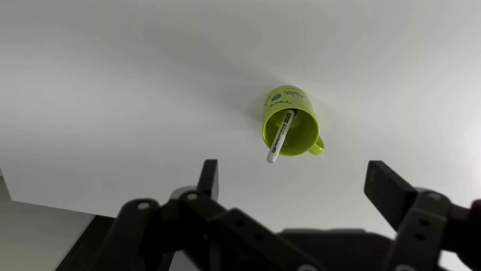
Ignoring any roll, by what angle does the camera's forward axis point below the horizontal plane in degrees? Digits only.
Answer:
61
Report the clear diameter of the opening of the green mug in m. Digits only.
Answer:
0.082
